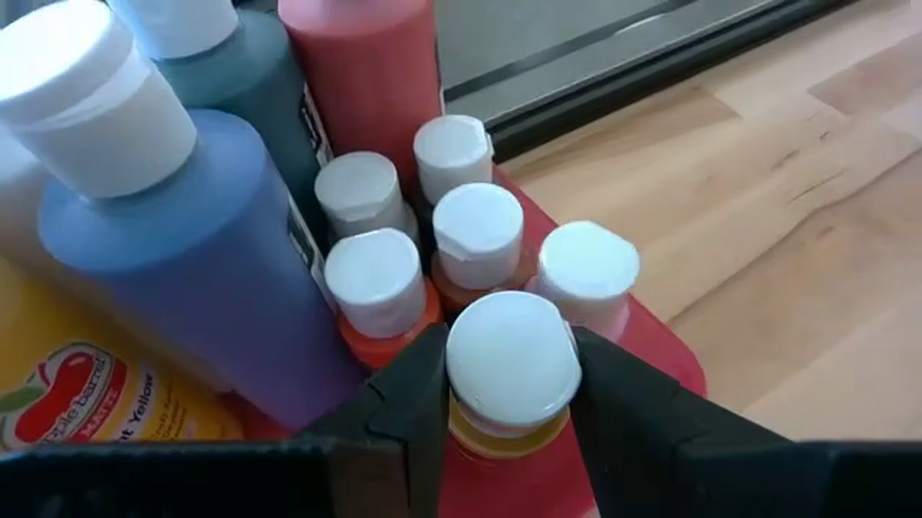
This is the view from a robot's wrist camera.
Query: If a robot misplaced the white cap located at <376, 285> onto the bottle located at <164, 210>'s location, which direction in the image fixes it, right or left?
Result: right
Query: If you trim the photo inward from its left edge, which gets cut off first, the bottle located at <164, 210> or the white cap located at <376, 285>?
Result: the bottle
